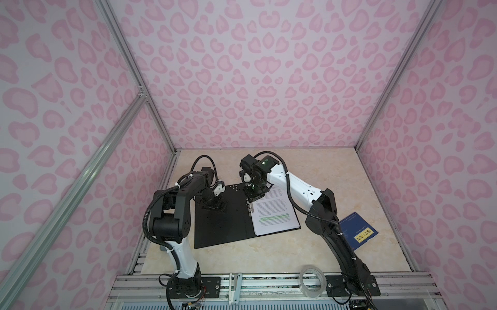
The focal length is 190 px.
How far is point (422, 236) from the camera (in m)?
0.820
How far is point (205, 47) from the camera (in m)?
0.829
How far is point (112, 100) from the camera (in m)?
0.759
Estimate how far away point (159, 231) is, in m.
0.506
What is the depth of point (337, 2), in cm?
72.7
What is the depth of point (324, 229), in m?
0.588
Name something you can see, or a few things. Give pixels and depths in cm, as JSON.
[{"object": "diagonal aluminium frame bar", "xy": [62, 212], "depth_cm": 52.8}, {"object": "aluminium base rail frame", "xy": [414, 289], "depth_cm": 74.7}, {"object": "clear tape roll", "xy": [323, 281], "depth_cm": 71.7}]
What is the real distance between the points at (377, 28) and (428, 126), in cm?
44.7
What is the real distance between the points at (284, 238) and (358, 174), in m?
0.579
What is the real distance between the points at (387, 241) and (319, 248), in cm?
31.1
